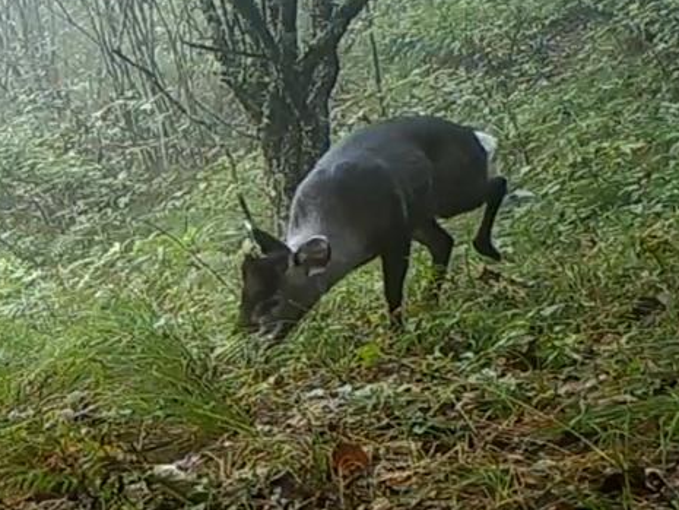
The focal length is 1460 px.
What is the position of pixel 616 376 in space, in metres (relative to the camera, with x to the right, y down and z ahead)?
(0.60, 0.26, 3.17)

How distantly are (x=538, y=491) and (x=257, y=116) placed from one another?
10.4 ft

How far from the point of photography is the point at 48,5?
977 cm

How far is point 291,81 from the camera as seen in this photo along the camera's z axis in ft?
17.6

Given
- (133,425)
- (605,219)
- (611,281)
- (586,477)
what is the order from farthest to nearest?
1. (605,219)
2. (611,281)
3. (133,425)
4. (586,477)

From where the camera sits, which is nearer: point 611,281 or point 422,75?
point 611,281

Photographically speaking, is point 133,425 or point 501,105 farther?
point 501,105

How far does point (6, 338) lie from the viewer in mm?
4494

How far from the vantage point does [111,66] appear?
29.8ft

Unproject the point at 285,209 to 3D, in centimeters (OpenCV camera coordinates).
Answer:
(-20, -17, 550)

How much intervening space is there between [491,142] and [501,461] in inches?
108

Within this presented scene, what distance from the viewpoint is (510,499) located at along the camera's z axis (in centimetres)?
250

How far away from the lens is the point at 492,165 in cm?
548

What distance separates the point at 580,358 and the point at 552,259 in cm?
127

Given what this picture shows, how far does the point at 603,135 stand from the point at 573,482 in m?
4.24

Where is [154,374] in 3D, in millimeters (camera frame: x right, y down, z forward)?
(-453, 293, 3589)

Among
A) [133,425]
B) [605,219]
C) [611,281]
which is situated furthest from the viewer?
[605,219]

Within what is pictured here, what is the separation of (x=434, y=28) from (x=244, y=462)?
19.7 ft

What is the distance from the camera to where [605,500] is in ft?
7.88

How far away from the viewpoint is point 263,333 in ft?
13.7

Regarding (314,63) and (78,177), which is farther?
(78,177)

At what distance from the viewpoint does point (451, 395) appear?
3248 mm

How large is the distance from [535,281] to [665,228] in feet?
2.03
